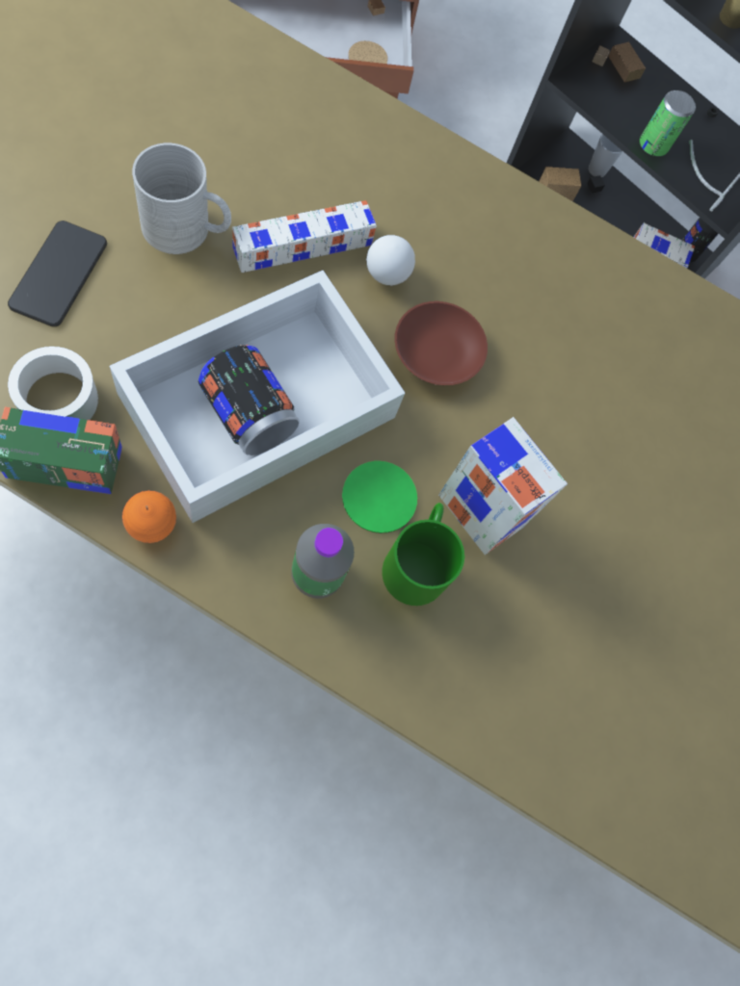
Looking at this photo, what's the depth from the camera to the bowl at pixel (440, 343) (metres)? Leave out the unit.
1.22
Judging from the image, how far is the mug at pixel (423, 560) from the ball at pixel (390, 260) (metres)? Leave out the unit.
0.41
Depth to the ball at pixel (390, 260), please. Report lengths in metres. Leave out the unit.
1.18
